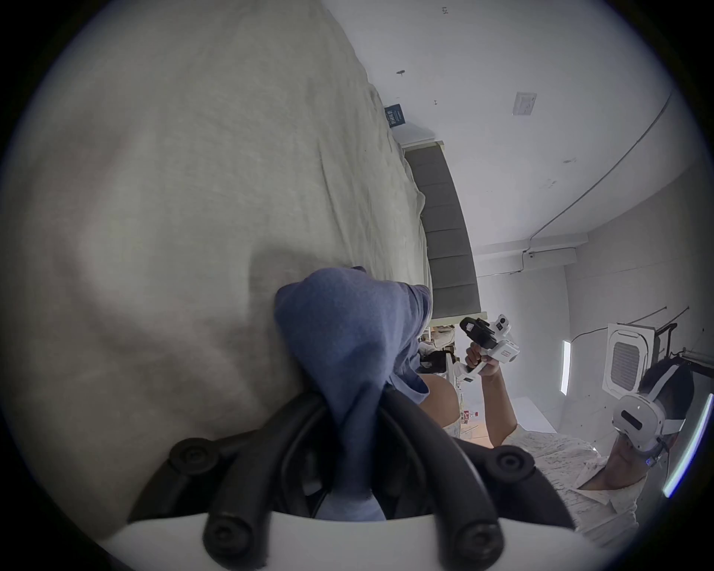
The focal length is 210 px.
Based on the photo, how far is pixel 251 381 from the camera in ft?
0.219

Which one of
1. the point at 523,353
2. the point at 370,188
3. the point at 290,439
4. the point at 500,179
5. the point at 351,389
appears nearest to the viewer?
the point at 290,439

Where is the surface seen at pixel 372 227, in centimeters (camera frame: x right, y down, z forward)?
(1.7, -7.1, 24.8)

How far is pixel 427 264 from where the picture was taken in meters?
1.076

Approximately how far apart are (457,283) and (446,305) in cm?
13.3

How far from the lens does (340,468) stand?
0.071 meters

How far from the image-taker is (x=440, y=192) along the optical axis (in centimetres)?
112.9

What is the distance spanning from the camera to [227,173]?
0.199ft

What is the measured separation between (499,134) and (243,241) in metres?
1.846

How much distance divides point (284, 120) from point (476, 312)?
1169 mm

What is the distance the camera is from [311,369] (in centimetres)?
8.4

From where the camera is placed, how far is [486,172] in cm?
158.5

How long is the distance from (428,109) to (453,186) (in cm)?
51.6

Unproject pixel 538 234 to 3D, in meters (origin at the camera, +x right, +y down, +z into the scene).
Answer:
(4.230, -1.212, 3.651)

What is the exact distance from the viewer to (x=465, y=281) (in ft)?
3.437

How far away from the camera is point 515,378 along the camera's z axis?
14.398ft

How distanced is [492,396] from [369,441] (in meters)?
0.670

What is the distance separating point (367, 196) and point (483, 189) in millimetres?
2371

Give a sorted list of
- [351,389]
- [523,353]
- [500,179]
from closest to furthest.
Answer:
[351,389] → [500,179] → [523,353]

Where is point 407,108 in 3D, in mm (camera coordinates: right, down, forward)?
(297, -1051, 936)

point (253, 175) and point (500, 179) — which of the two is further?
point (500, 179)

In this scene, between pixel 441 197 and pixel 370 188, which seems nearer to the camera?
pixel 370 188

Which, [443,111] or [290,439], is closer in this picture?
[290,439]
